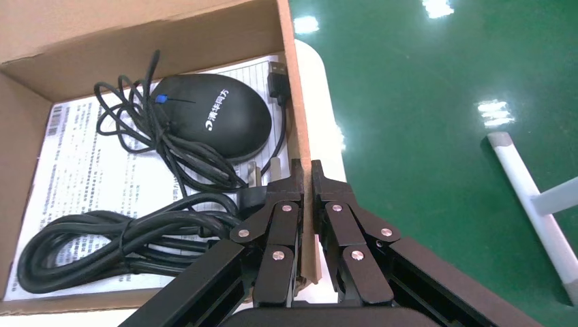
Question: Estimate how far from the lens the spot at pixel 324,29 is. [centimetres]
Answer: 104.1 centimetres

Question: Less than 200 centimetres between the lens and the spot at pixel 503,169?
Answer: yes

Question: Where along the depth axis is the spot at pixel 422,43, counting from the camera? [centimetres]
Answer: 99.1 centimetres

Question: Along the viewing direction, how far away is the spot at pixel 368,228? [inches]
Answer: 4.0 inches

